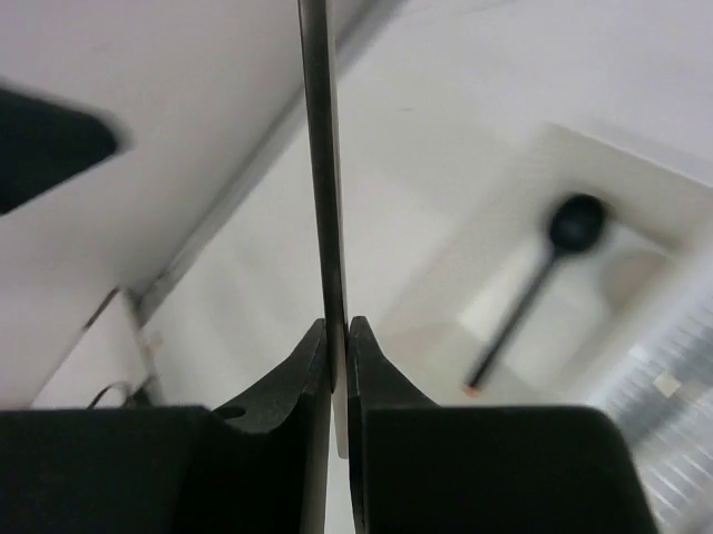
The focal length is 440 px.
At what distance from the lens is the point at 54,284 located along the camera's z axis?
67.0 centimetres

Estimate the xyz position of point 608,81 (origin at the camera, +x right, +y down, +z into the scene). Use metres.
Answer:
(0.216, -0.163, 0.376)

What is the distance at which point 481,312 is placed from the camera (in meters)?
0.37

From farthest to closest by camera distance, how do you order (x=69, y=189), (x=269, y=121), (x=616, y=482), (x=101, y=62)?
(x=269, y=121) > (x=69, y=189) > (x=101, y=62) > (x=616, y=482)

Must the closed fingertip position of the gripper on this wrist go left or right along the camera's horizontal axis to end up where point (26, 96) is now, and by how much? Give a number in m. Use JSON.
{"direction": "left", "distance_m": 0.110}

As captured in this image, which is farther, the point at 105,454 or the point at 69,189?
the point at 69,189

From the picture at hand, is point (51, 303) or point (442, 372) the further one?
point (51, 303)

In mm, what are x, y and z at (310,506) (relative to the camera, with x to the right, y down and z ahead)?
(-7, 35, 64)

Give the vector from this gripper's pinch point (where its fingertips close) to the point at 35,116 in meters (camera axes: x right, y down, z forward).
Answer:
(-0.109, -0.074, 0.004)

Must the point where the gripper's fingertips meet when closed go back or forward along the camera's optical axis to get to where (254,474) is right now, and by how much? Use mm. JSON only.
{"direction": "back", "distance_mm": 104}

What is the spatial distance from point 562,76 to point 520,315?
23.1cm

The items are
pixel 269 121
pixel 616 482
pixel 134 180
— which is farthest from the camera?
pixel 269 121

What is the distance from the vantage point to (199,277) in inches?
24.09

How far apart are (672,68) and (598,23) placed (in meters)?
0.09

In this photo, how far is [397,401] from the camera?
0.08 meters

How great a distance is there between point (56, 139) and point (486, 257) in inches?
11.28

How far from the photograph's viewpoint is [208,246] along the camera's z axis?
2.052 feet

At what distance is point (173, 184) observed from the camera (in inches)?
27.05

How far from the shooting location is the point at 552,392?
31.8 centimetres

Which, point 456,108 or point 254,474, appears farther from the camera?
point 456,108

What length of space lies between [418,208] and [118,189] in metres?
0.46

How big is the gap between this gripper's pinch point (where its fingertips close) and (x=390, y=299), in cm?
27.8

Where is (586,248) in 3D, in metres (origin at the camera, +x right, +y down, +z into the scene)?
(0.164, -0.015, 0.315)

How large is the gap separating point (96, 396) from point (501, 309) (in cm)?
60.4

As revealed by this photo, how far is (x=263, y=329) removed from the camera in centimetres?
50.7

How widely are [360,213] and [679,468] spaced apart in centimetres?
34.5

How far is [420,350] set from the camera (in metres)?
0.38
